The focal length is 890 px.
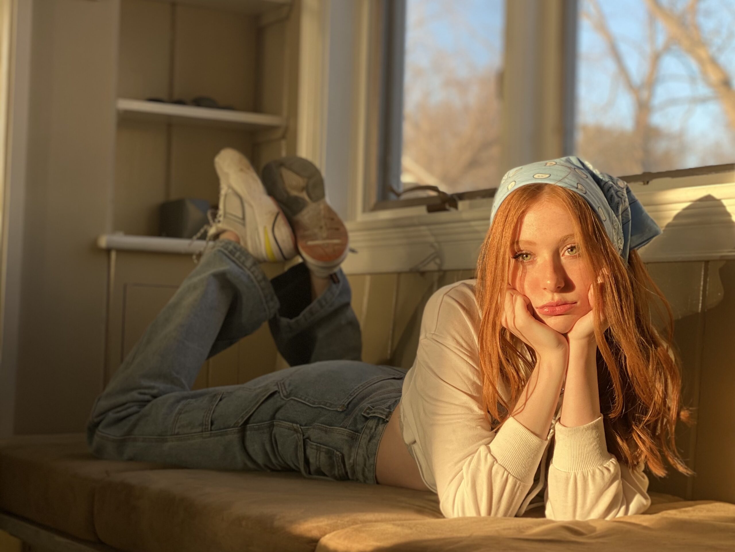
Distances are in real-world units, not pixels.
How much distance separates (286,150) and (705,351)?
1.65 metres

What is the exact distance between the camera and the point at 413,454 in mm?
1540

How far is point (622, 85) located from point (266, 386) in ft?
3.77

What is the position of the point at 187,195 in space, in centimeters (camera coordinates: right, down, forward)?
(-60, -27, 296)

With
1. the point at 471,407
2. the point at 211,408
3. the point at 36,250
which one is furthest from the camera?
the point at 36,250

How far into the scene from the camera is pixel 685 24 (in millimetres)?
2045

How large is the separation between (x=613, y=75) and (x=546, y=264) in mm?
1062

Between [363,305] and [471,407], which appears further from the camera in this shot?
[363,305]

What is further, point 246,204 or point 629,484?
point 246,204

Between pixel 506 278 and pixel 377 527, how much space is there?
43 centimetres

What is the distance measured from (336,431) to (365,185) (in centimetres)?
120

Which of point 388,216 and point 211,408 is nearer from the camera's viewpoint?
point 211,408

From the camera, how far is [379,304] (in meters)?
2.46

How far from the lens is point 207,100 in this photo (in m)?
2.85

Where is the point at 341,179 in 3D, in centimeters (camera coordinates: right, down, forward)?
(-8, -30, 278)

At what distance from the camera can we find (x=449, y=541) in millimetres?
1099

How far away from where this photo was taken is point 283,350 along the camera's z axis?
2357 millimetres

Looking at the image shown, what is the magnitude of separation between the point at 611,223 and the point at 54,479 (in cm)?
124

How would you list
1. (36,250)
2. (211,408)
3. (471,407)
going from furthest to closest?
1. (36,250)
2. (211,408)
3. (471,407)

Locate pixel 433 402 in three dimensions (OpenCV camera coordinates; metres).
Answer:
(0.10, 0.20, 1.41)

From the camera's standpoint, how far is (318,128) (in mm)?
2771

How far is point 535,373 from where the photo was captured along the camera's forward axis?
1348 mm

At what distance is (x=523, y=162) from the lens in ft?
7.52
